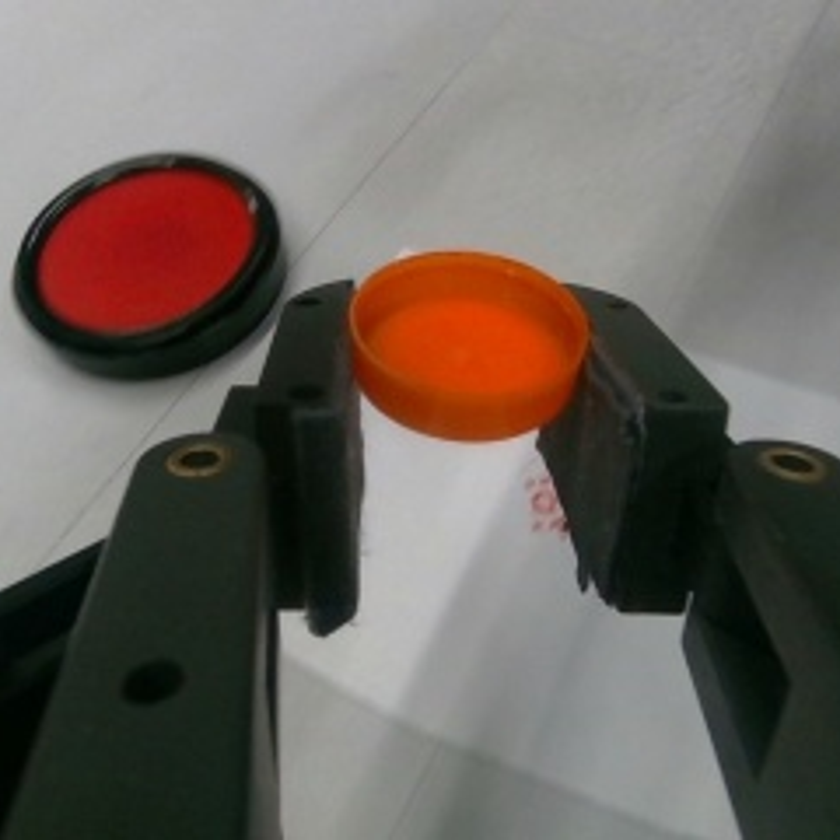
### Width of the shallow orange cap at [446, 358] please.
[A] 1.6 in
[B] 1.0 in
[B]

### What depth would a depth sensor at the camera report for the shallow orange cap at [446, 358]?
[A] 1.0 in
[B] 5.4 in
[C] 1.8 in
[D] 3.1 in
[D]

